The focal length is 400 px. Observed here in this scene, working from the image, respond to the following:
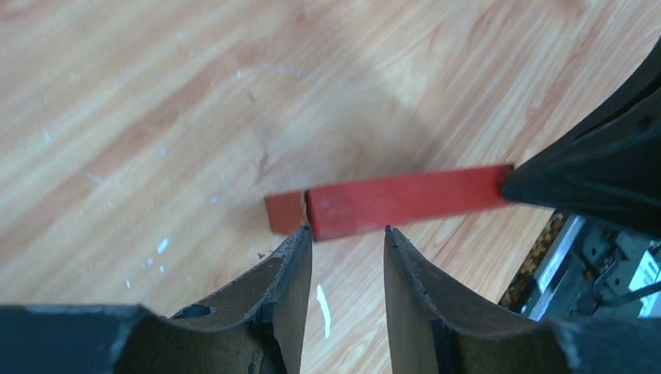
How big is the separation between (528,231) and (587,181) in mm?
161

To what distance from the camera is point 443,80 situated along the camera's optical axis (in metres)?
0.32

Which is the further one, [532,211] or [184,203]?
[532,211]

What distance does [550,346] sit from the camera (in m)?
0.03

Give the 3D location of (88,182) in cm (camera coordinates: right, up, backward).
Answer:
(-13.2, 0.3, -22.4)

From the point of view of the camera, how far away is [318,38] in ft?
0.93

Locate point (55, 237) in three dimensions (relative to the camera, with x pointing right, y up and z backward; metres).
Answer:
(-0.144, -0.027, -0.215)

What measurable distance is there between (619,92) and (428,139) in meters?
0.14

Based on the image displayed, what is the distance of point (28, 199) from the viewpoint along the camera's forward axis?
0.699 ft

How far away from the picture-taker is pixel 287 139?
0.873 ft

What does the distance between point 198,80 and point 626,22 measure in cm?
45.4

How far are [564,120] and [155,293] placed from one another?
36.6cm

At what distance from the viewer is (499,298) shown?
31.2 centimetres

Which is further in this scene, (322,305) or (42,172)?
(322,305)

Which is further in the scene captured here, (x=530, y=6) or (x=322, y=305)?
(x=530, y=6)

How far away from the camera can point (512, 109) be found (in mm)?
341

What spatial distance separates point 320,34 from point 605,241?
31.1 centimetres

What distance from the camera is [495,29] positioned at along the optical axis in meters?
0.35

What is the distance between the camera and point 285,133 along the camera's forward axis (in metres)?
0.27

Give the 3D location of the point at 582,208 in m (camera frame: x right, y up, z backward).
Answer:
(0.128, -0.011, -0.195)

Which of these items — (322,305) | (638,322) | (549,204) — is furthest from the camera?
(322,305)

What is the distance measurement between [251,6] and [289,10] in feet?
0.09

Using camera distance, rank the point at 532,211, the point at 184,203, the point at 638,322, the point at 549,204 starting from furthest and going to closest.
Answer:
1. the point at 532,211
2. the point at 184,203
3. the point at 549,204
4. the point at 638,322
